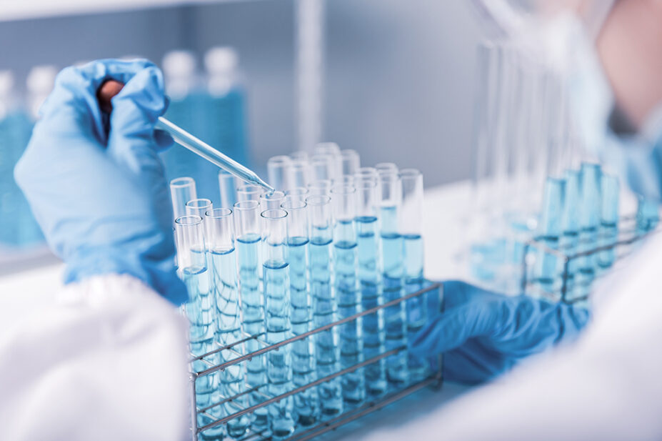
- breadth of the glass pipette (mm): 8
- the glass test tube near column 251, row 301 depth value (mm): 608
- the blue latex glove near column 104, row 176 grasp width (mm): 80
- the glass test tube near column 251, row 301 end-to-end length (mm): 136
